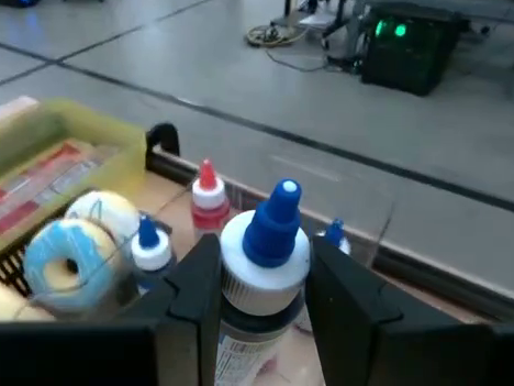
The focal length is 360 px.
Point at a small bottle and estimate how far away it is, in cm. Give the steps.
Pixel: (211, 203)
Edges: (192, 201), (225, 194)
Size in the image = √((225 - 192)² + (201 - 194)²) = 34 px
Physical size ≈ 2.9 cm
Depth = focal length · physical size / size in the image = 360 · 2.9 / 34 = 30.7 cm
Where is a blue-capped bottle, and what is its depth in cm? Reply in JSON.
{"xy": [265, 244], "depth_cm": 9.3}
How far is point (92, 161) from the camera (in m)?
0.479
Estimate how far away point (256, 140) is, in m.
2.008
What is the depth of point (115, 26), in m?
3.453
